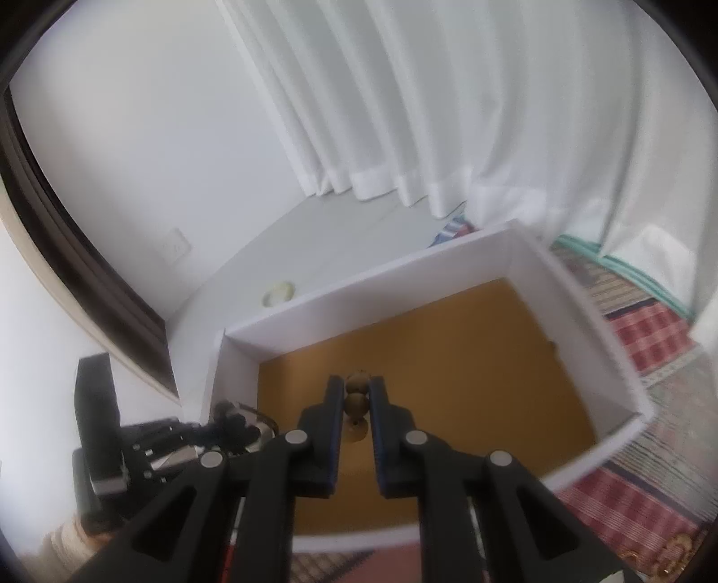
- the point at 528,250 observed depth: 0.299m.
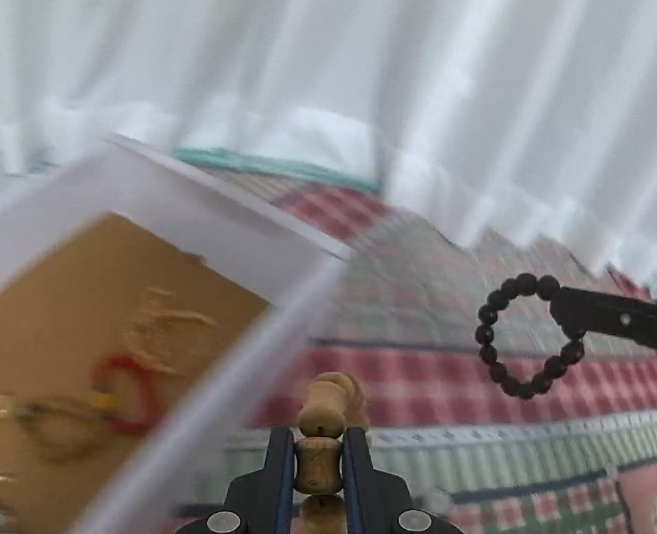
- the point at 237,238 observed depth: 0.405m.
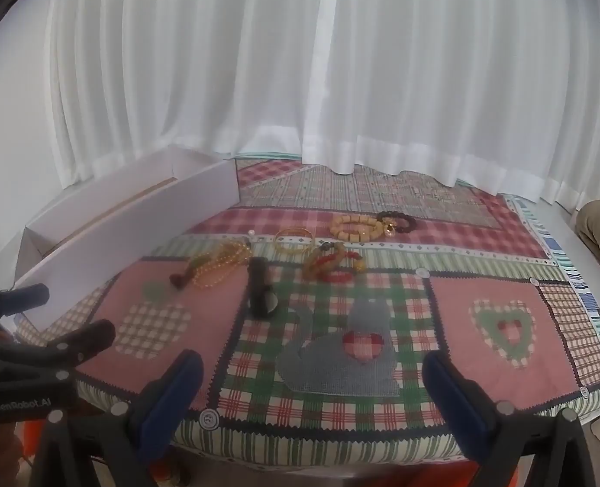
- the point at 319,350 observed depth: 0.274m.
